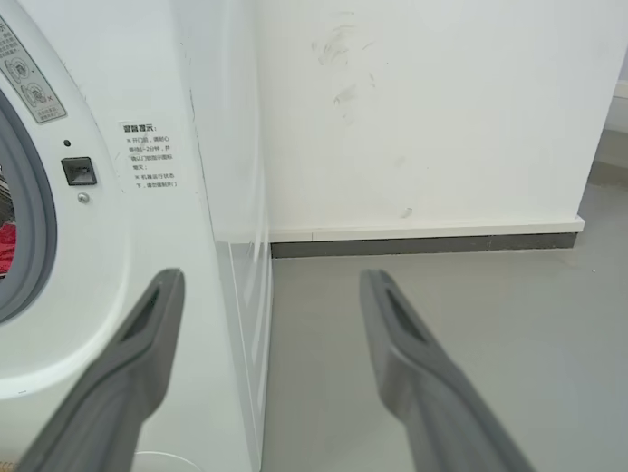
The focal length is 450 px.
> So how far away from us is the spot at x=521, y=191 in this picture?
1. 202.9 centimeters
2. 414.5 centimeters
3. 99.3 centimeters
3
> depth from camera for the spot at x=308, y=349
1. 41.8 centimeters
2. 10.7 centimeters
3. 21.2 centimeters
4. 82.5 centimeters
4
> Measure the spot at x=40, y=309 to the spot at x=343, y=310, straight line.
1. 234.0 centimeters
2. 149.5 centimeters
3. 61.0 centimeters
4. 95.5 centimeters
3
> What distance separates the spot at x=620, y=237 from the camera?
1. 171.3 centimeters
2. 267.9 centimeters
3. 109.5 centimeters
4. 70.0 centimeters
3
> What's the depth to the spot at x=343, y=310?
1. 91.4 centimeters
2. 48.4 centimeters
1
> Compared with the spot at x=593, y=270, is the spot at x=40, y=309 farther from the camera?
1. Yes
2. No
2
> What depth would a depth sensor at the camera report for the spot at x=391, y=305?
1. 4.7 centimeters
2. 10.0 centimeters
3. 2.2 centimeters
2
